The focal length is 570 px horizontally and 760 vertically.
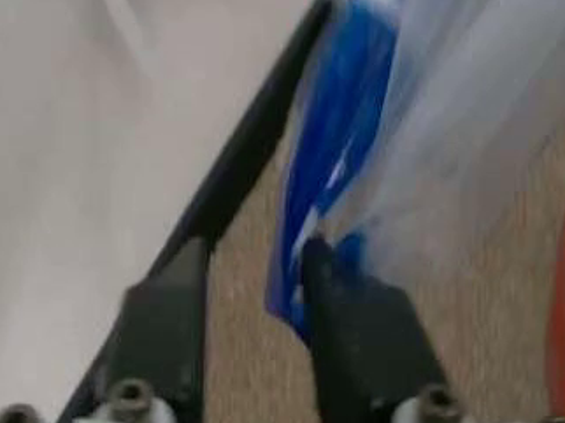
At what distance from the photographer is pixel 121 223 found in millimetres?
414

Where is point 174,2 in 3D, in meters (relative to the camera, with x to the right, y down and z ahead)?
(-0.075, -0.106, 0.394)

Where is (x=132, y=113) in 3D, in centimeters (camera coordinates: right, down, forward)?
(-10.5, -5.1, 39.2)

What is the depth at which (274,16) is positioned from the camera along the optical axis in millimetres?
481

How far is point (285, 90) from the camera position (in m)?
0.51

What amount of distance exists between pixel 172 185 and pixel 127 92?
7.8cm

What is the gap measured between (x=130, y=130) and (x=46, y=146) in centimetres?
6.5

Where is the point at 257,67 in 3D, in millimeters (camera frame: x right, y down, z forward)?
(-23, -88, 484)

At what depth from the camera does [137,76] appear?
0.39m

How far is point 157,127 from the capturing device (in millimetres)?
414

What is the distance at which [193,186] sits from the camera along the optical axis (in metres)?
0.46

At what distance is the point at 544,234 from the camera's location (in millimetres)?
430

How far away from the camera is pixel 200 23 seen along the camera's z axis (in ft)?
1.38

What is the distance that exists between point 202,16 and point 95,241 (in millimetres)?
144

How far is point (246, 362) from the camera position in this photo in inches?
17.81

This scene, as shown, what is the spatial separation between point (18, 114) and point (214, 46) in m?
0.16
